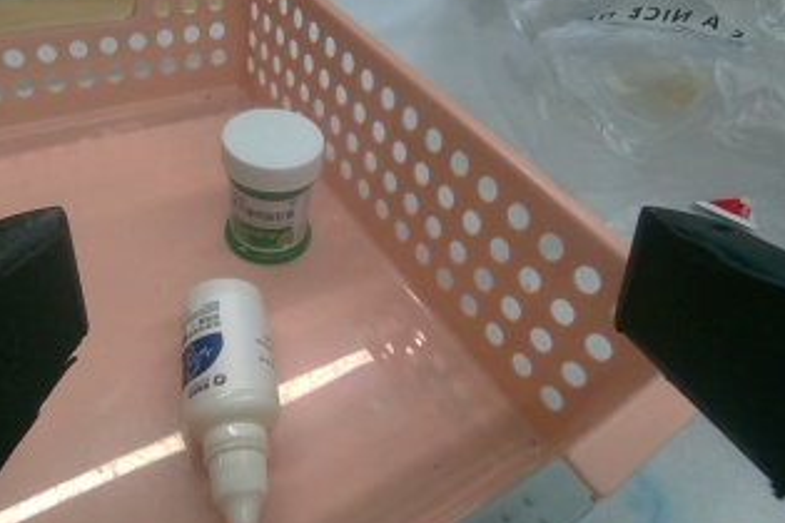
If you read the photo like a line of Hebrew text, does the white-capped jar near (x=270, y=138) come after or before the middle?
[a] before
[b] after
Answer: [b]
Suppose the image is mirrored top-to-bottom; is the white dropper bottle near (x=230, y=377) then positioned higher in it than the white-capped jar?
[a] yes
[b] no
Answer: [a]
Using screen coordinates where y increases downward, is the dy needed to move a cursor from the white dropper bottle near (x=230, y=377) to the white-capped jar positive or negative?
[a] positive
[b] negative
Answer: [b]
